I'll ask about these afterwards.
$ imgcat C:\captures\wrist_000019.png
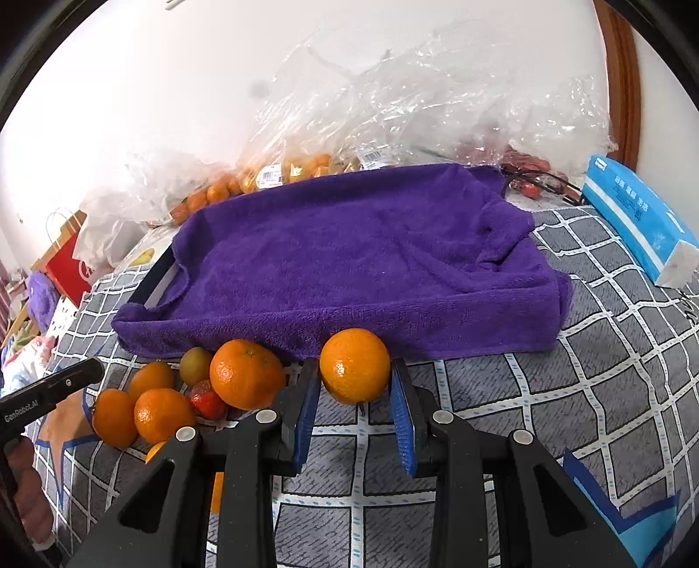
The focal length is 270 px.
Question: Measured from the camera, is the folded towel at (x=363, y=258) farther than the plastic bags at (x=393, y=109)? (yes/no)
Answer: No

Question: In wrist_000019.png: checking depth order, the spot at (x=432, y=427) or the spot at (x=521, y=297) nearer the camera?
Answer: The spot at (x=432, y=427)

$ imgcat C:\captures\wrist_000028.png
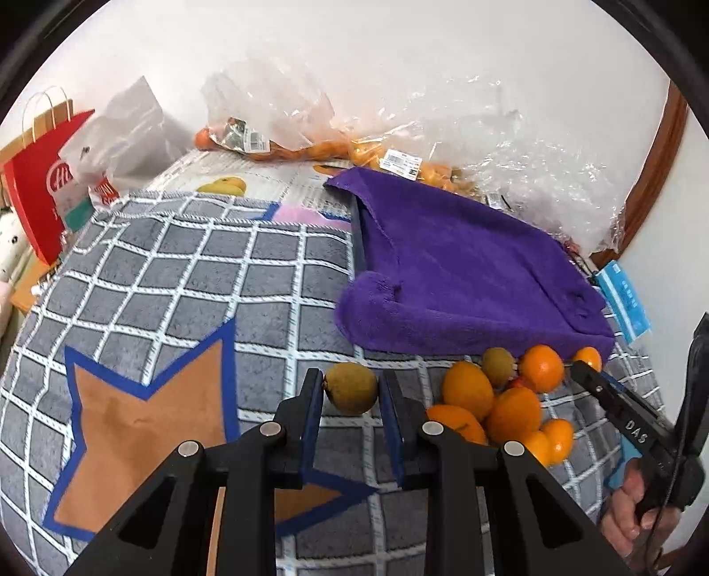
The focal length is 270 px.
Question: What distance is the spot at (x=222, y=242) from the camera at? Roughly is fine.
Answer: About 8 inches

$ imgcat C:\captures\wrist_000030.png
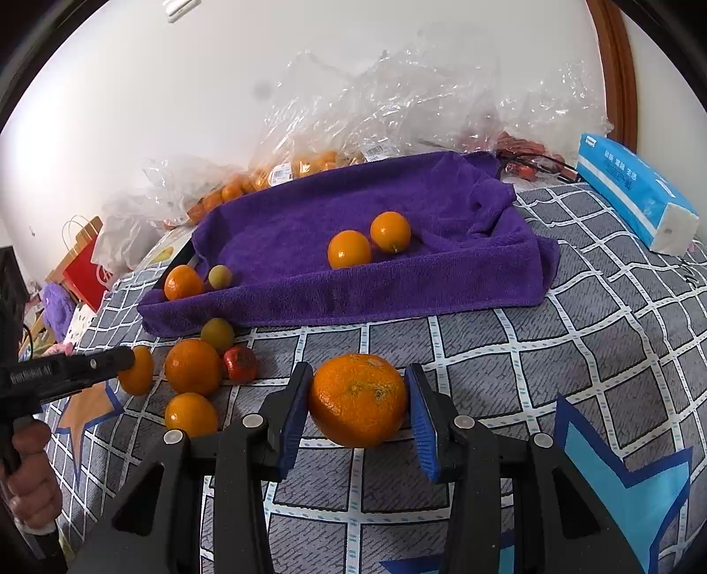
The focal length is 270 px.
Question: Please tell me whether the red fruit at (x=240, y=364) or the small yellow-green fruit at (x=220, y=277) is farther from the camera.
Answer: The small yellow-green fruit

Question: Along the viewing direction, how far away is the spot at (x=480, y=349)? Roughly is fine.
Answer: About 5 inches

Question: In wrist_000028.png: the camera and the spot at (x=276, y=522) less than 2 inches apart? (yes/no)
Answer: No

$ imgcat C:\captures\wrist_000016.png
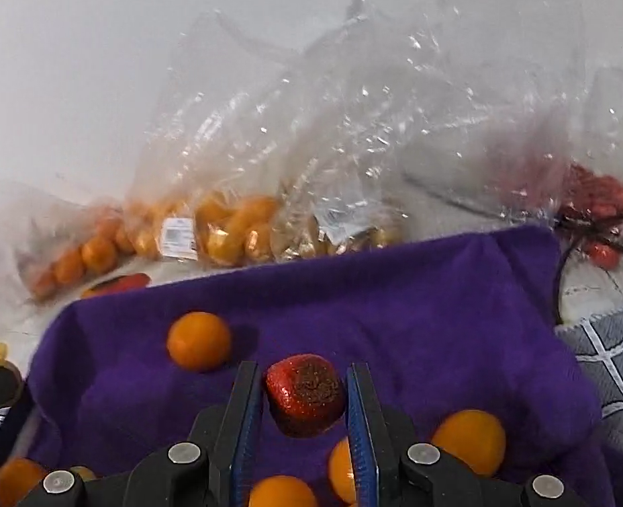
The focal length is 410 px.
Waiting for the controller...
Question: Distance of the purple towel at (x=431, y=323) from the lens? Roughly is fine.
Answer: About 9 inches

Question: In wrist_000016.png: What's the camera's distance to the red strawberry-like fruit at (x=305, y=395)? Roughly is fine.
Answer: About 4 inches

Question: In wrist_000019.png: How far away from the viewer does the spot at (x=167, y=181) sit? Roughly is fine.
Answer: About 12 inches

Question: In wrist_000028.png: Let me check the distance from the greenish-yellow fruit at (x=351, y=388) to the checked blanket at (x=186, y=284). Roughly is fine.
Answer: About 5 inches

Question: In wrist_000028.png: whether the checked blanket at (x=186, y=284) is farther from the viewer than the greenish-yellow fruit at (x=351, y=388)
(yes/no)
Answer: Yes

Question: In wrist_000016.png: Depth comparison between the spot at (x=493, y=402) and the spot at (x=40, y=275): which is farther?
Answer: The spot at (x=40, y=275)

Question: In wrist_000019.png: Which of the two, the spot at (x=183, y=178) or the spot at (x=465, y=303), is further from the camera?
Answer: The spot at (x=183, y=178)

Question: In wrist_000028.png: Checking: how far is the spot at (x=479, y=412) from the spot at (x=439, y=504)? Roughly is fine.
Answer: About 4 inches

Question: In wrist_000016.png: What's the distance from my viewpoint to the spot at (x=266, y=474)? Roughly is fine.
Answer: About 7 inches

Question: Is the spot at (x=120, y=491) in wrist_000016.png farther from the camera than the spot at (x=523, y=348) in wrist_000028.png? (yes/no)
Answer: No

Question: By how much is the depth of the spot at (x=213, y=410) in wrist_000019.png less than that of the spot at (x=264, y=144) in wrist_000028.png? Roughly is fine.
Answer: 6 inches

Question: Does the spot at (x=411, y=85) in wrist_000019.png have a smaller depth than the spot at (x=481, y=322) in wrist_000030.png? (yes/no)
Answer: No

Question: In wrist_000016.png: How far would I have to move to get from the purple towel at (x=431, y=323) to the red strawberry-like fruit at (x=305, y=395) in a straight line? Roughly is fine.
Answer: About 6 inches

